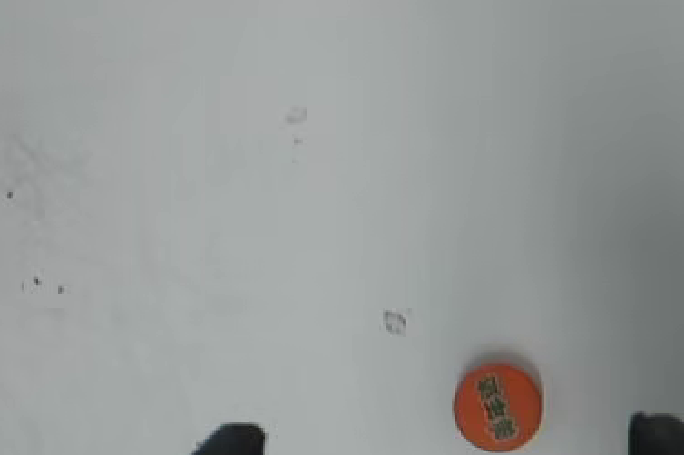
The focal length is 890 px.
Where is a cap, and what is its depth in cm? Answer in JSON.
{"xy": [498, 405], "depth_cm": 27.5}
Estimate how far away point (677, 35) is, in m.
0.294
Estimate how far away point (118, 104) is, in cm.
31.8
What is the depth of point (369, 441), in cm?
29.4
